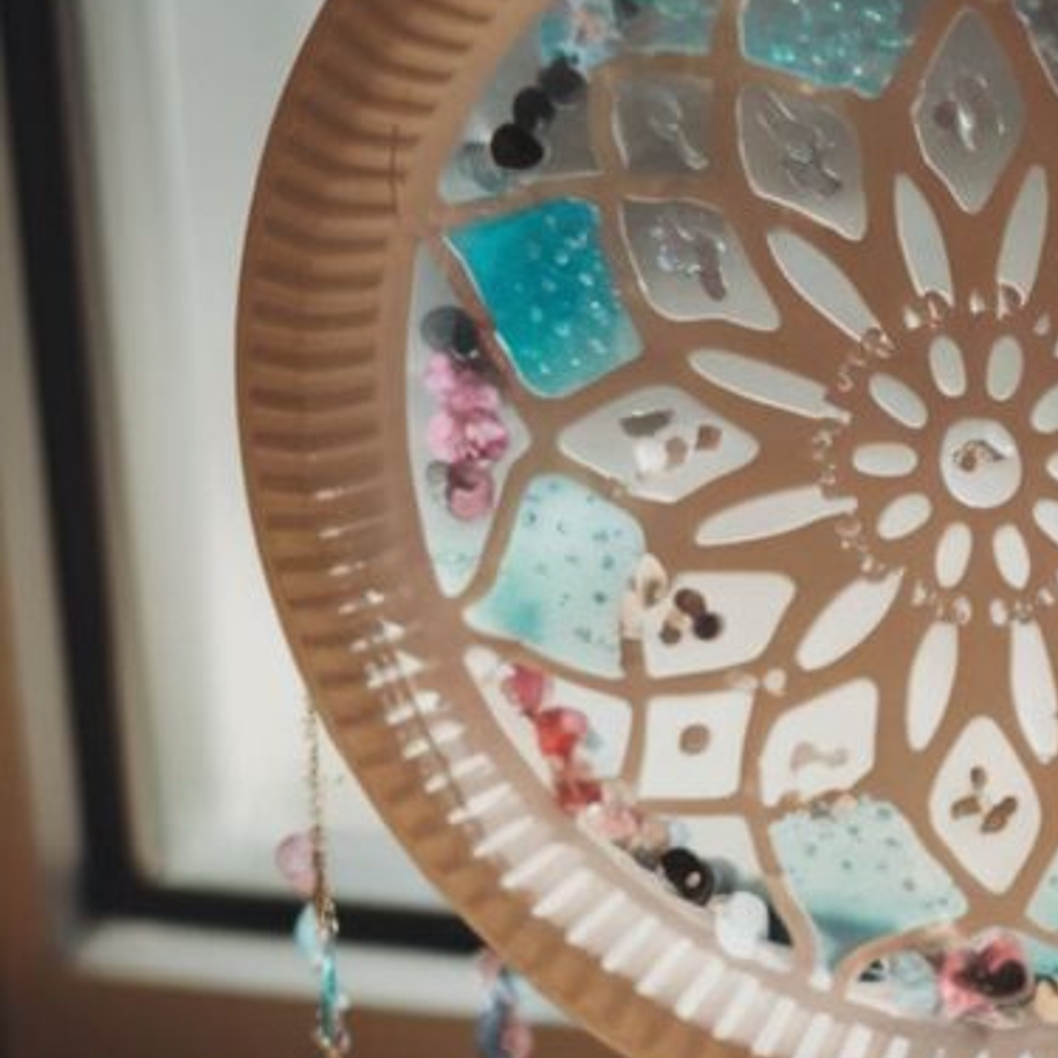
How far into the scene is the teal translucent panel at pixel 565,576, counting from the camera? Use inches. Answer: 30.8 in
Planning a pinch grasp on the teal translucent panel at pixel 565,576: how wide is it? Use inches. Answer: 1.1 in
